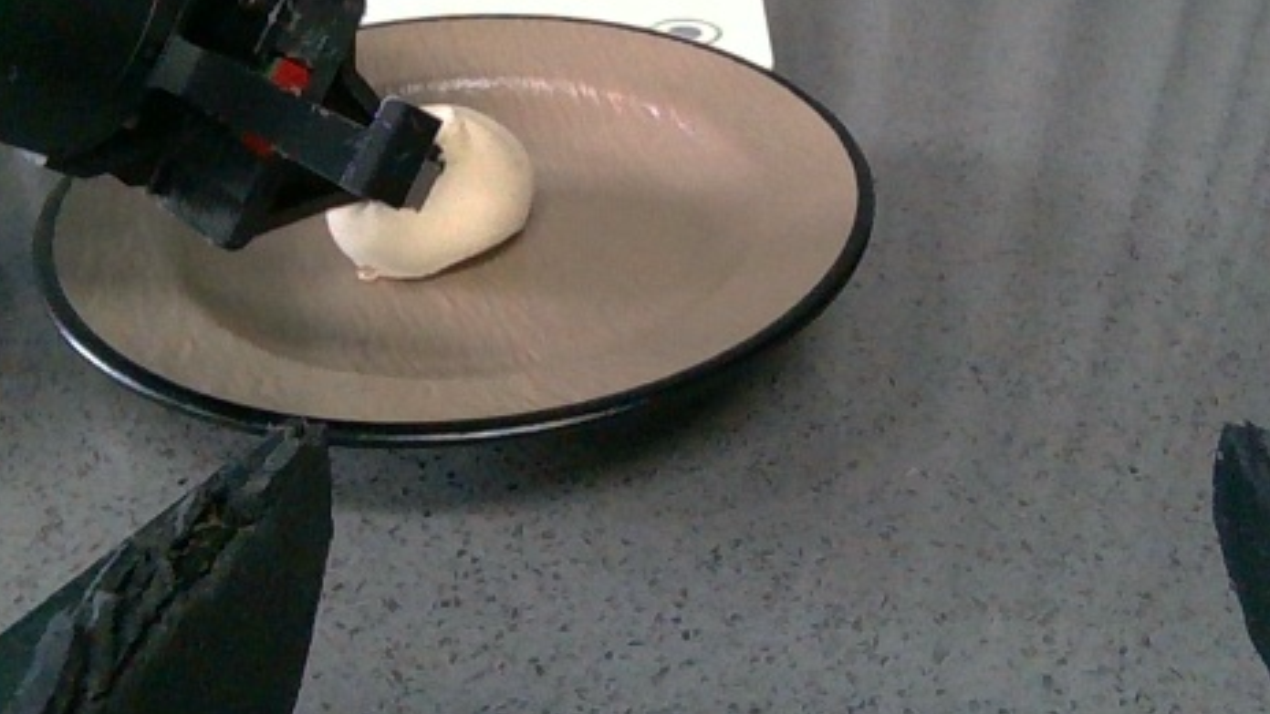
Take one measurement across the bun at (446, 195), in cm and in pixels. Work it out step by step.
True size ~ 5.6 cm
Opposite edges: (374, 279), (507, 127)
Apparent size = sqrt((507 - 374)**2 + (279 - 127)**2) = 202 px
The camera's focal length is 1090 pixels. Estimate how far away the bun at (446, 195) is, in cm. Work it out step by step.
Distance = focal length * true size / apparent size = 1090 * 5.6 / 202 = 30.2 cm
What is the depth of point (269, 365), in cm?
23.9
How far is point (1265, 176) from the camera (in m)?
0.413
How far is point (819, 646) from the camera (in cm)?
22.5
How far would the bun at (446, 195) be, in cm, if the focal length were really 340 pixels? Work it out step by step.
Distance = focal length * true size / apparent size = 340 * 5.6 / 202 = 9.4 cm
